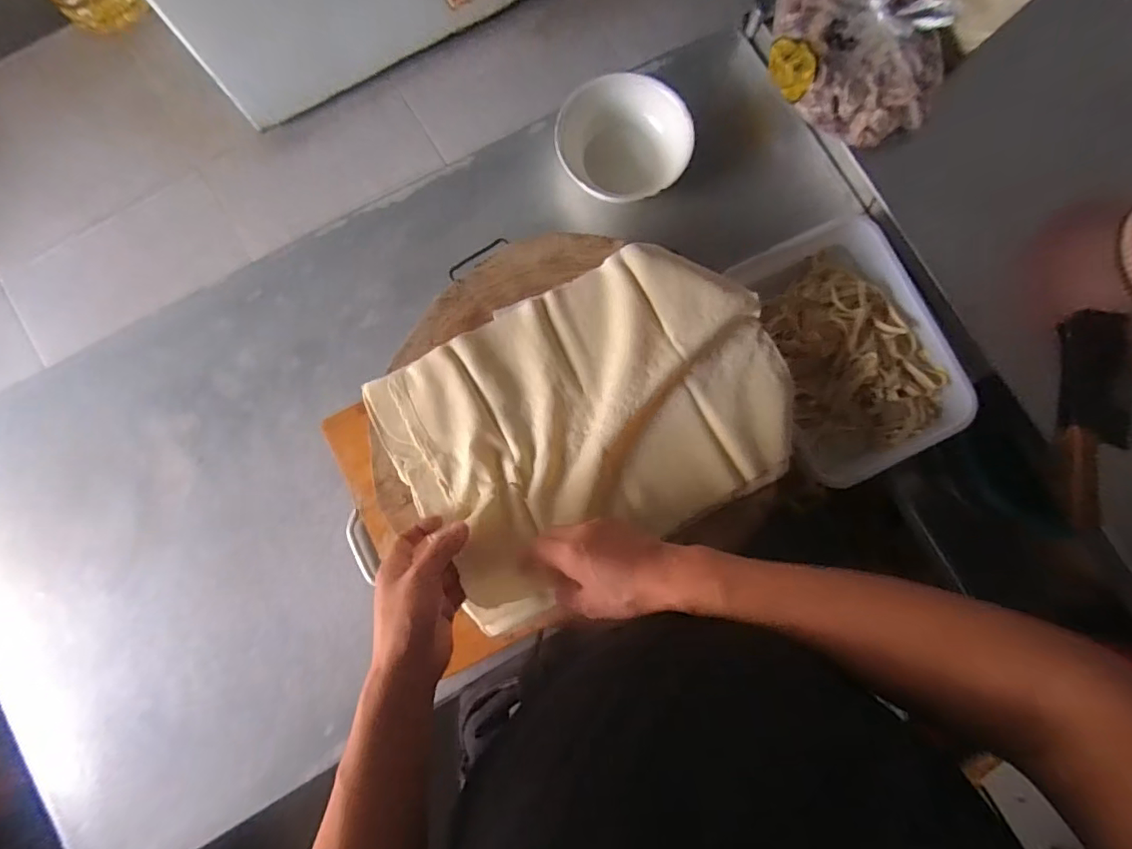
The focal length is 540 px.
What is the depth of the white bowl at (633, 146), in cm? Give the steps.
Edge pixels: (554, 137), (695, 137)
Real span ~ 17.7 cm
Apparent span = 695 - 554 = 141 px
Distance from the camera = focal length * real span / apparent span = 540 * 17.7 / 141 = 67.8 cm
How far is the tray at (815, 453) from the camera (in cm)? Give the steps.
Edge pixels: (796, 235), (907, 459)
Real span ~ 30.9 cm
Apparent span = sqrt((907 - 796)**2 + (459 - 235)**2) = 250 px
Distance from the camera = focal length * real span / apparent span = 540 * 30.9 / 250 = 66.7 cm
